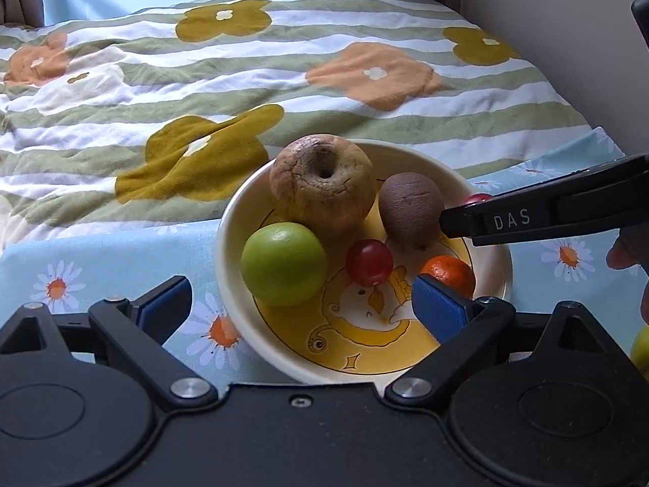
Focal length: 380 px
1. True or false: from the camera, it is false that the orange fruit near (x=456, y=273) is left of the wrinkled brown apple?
True
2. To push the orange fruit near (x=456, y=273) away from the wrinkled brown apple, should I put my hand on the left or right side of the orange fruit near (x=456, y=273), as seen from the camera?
Left
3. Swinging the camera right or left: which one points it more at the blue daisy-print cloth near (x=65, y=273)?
Left
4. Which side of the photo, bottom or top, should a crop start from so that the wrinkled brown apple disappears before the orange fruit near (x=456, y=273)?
Top
